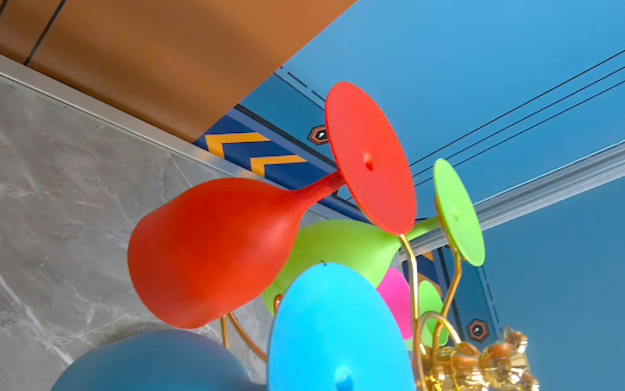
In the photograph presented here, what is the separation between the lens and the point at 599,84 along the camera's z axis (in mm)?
624

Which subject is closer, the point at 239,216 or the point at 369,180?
the point at 369,180

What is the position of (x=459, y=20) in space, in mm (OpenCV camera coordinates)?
(164, -180, 494)

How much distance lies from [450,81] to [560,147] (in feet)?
1.049

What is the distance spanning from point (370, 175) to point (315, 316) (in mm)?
89

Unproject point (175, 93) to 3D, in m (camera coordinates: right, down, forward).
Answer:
(-0.165, -0.111, 0.516)

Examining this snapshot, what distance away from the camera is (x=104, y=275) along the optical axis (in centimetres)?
39.8

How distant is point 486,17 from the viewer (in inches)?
19.58

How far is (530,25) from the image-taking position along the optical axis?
20.31 inches

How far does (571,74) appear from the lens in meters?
0.598

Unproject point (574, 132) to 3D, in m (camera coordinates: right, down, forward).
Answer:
(0.440, -0.095, 0.718)

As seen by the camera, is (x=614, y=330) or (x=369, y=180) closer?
(x=369, y=180)

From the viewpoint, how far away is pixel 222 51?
474mm

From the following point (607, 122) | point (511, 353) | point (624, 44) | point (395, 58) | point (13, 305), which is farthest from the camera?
point (607, 122)

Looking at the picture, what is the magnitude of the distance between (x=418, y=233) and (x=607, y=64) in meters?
0.467

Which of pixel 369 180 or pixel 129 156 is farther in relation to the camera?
pixel 129 156

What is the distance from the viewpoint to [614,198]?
773 millimetres

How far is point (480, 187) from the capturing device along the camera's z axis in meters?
0.839

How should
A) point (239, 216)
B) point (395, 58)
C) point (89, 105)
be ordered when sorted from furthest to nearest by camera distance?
point (395, 58) → point (89, 105) → point (239, 216)

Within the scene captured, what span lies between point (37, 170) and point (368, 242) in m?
0.311

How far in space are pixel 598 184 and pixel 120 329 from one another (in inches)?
32.91

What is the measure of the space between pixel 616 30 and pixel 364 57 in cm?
31.5

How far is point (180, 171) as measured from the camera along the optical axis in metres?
0.528
